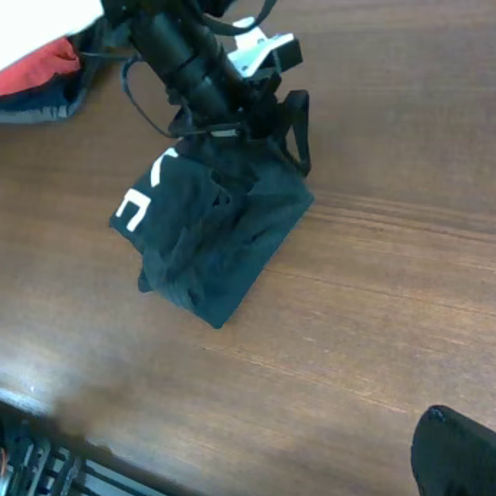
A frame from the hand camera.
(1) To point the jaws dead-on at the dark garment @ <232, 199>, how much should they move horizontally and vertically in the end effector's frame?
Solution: right 0.035 metres, down 0.082 metres
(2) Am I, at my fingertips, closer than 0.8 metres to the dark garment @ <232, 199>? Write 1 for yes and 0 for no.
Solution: 1
